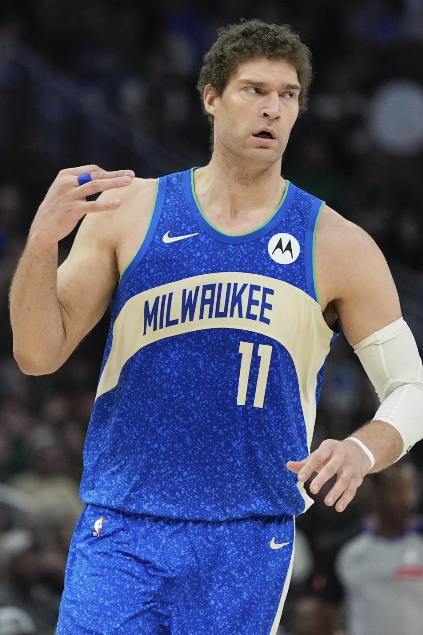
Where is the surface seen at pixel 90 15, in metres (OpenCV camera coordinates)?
(-1.50, -3.73, 25.77)

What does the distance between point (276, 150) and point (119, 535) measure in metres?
1.36

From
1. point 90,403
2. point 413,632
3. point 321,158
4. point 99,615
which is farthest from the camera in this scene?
point 321,158

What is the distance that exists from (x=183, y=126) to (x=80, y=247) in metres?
18.6

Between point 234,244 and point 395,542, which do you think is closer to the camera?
point 234,244

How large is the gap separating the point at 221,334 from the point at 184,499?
1.76ft

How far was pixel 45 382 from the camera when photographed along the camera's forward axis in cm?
2073

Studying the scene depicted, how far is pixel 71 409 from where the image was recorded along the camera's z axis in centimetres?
1920

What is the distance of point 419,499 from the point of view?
16094 mm

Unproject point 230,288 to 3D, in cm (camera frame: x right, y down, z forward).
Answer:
(6, -9, 668)

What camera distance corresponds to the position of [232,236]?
6832 mm

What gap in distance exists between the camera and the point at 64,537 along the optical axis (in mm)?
14969

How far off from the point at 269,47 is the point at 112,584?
1886 mm

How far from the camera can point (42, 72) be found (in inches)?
899

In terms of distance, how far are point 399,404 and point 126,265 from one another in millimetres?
998

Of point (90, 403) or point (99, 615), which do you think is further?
point (90, 403)

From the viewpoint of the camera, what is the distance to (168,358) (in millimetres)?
6668

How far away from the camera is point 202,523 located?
21.6 ft

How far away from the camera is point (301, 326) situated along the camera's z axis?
6742 mm

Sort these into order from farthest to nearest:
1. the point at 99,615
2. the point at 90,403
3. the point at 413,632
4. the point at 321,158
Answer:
the point at 321,158
the point at 90,403
the point at 413,632
the point at 99,615

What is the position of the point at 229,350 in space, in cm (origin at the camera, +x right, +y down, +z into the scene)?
(6, 10, 662)

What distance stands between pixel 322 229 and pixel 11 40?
17.3 metres
